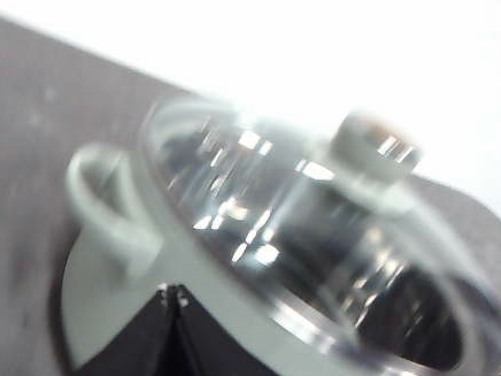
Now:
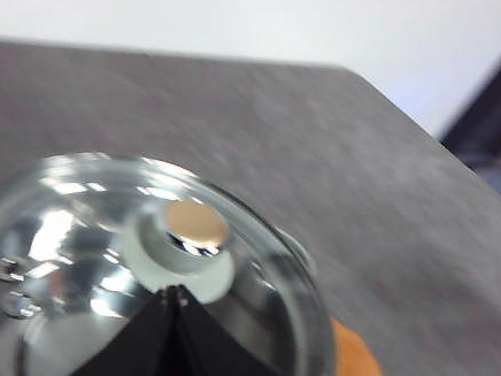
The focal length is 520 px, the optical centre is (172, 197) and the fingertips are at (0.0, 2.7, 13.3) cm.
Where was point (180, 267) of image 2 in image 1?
[370, 168]
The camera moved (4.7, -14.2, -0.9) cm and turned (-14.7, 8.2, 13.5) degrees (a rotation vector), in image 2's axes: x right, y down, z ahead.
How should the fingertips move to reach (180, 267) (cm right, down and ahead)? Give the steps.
Match in image 1: (370, 168)
Lens distortion: small
Without the rotation = (370, 168) rotated by (14.7, -8.2, -13.5) degrees = (270, -4)
Parallax in y = -4 - 267 = -271 px
Pixels from centre = -4 - 197 = -201 px
Depth = (focal length * move down - pixels from centre * move ahead) / parallax = (520 * (-14.2) - (-201) * (-0.9)) / (-271) = (-7384 - 180.9) / (-271) = -7564.9 / (-271) = 27.9 cm
Right of the camera = (x - centre x) * depth / focal length = (180 - 172) * 27.9 / 520 = 0.4 cm
Down from the camera = (y - centre y) * depth / focal length = (267 - 197) * 27.9 / 520 = 3.8 cm
From the fingertips = (right, down, depth) - fingertips = (0.4, 3.8, 27.9) - (0.0, 2.7, 13.3) = (0.4, 1.1, 14.6) cm
If I closed now, would that point be between the fingertips? no
